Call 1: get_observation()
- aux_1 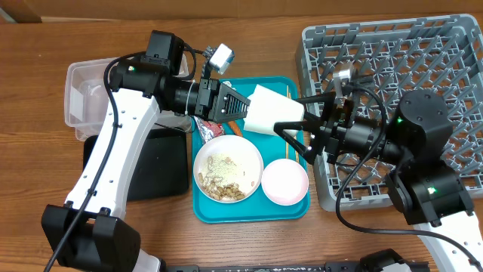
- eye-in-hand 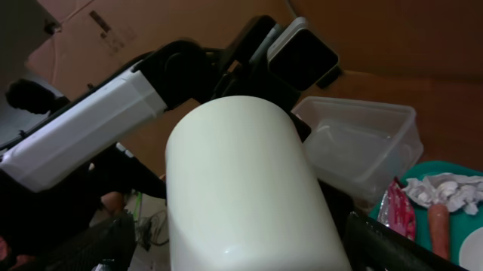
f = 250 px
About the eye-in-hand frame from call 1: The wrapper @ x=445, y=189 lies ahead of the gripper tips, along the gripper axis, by 24.4 cm.
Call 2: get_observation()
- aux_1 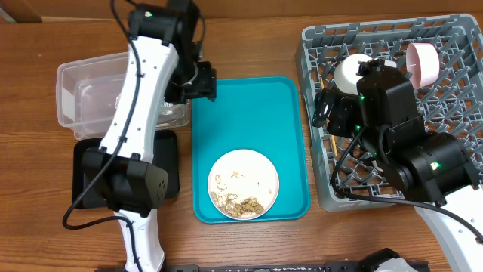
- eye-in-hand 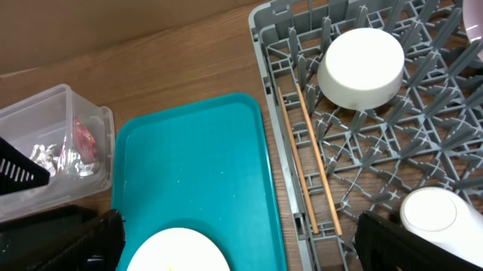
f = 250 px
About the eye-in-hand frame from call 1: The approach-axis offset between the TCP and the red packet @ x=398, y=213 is 24.7 cm.
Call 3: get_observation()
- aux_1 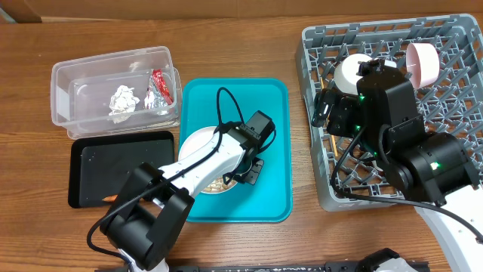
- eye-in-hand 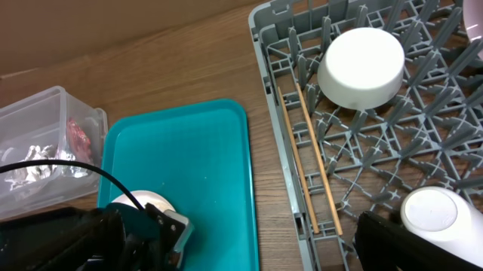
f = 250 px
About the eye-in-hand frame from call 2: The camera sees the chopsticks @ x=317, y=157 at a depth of 36.7 cm.
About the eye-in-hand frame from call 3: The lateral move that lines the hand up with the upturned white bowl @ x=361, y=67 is 16.1 cm to the right.
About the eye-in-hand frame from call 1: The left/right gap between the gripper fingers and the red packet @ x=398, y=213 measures 26.6 cm to the right.
